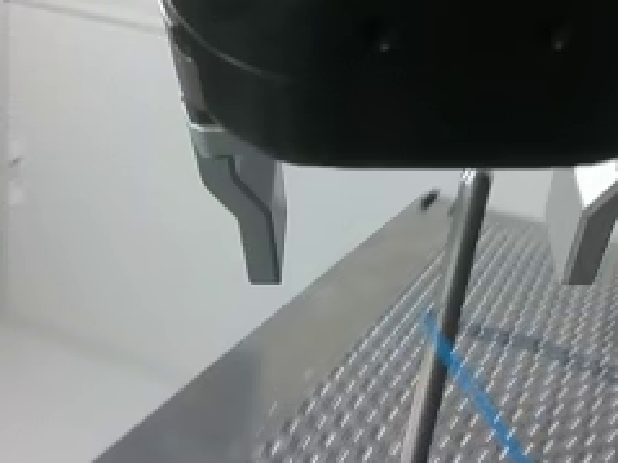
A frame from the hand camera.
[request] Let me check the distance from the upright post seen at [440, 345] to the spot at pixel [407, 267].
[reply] roughly 11.9 inches
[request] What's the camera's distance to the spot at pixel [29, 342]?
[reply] roughly 67.0 inches
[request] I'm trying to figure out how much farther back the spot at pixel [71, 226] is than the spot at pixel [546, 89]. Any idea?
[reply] roughly 60.6 inches
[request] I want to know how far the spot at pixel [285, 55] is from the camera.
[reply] roughly 3.2 inches
